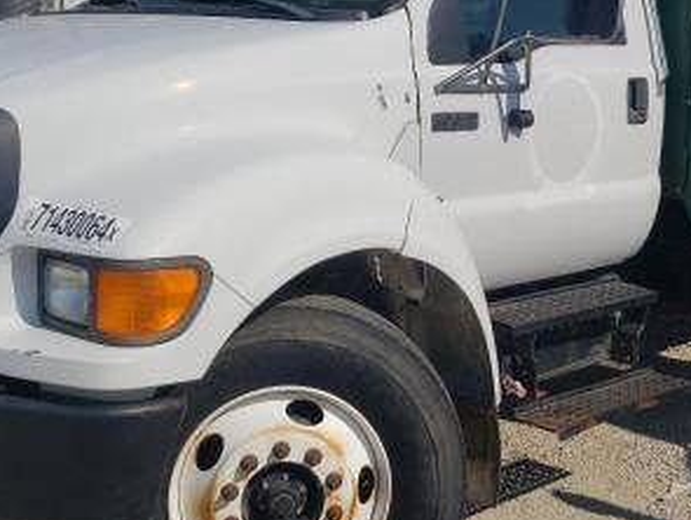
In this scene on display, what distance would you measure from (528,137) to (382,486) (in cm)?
138

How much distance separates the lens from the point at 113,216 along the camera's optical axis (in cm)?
297

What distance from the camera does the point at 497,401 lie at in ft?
12.5

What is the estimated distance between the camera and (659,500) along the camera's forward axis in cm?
464

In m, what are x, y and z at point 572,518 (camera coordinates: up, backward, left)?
(-0.93, -4.48, -0.82)

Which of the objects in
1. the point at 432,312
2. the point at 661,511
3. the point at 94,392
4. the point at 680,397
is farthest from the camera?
the point at 680,397

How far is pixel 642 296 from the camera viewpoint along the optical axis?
184 inches

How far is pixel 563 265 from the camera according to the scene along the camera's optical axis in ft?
15.0

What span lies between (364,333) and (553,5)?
1654mm

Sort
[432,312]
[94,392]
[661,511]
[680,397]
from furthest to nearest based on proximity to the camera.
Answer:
[680,397] > [661,511] > [432,312] > [94,392]

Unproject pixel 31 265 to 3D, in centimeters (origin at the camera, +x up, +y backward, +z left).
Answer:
(-1, -303, 74)

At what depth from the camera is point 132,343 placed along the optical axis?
2943 mm

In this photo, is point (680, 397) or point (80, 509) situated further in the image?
point (680, 397)

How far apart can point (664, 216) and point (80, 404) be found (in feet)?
10.3

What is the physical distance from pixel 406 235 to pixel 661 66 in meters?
1.74

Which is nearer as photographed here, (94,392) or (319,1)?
(94,392)

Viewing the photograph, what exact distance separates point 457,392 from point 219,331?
3.50ft

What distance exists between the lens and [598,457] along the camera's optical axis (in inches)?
200

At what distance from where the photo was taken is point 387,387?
3.42 meters

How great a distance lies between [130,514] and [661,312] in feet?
10.1

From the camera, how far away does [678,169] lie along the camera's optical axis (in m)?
4.95

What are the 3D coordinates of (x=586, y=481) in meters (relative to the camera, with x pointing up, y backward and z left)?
(-0.86, -4.84, -0.94)

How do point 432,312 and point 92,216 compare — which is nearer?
point 92,216
